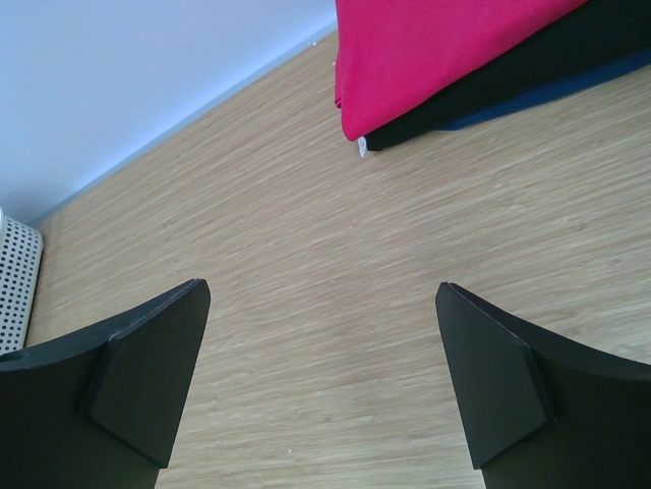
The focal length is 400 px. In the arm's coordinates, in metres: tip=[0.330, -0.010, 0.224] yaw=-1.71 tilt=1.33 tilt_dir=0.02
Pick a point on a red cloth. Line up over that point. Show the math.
Red cloth: at (403, 48)
Where the gripper would land: (463, 357)
Offset right in the picture ≈ 0.002 m
Offset up in the picture ≈ 0.251 m
Picture right, in the arm's axes = (cos(yaw), sin(yaw)) = (cos(-1.71), sin(-1.71)) = (-0.139, -0.990)
Picture up, in the arm's axes = (-sin(yaw), cos(yaw)) = (0.990, -0.139)
Move = offset right · picture right + offset up · picture up = 0.002 · (-0.139, -0.990) + 0.251 · (0.990, -0.139) = (0.248, -0.037) m
Target = tip + move = (0.330, -0.010) + (0.248, -0.037) = (0.578, -0.047) m
Distance to move = √(0.248² + (-0.037)²) = 0.251 m
Lined up before the move (within 0.02 m)? 0.251 ≥ 0.02, so no
